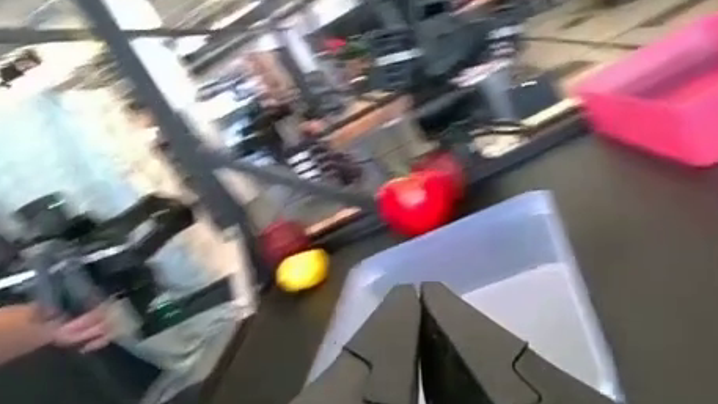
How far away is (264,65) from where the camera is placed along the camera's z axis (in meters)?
4.155

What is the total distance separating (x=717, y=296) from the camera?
31.5 centimetres

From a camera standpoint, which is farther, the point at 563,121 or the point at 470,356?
the point at 563,121

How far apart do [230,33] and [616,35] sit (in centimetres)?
329.8

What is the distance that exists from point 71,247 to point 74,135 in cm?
390.1

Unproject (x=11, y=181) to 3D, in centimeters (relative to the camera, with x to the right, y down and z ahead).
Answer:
(-248.4, -14.4, 364.6)

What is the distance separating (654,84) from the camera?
0.671 metres

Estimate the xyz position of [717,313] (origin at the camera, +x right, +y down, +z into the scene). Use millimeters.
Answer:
(217, 68, 304)

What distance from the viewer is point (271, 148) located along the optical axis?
114.21 inches

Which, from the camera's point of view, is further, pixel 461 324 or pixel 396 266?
pixel 396 266

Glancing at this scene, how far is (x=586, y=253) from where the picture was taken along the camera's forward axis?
433 mm

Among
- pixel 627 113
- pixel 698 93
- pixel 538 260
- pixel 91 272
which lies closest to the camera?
pixel 538 260

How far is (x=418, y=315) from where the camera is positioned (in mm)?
89

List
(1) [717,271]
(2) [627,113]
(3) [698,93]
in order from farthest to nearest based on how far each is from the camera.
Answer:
1. (3) [698,93]
2. (2) [627,113]
3. (1) [717,271]

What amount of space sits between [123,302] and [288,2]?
144.00 inches

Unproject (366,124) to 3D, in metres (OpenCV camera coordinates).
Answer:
(0.033, -0.322, 2.173)

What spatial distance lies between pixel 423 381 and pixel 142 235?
0.912 m

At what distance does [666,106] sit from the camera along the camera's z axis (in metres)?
0.454

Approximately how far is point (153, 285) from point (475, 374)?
95.9 centimetres

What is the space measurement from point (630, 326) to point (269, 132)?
8.918ft

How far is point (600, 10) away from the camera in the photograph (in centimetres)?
492.8

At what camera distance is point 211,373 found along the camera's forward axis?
2.007ft

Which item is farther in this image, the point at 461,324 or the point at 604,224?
the point at 604,224
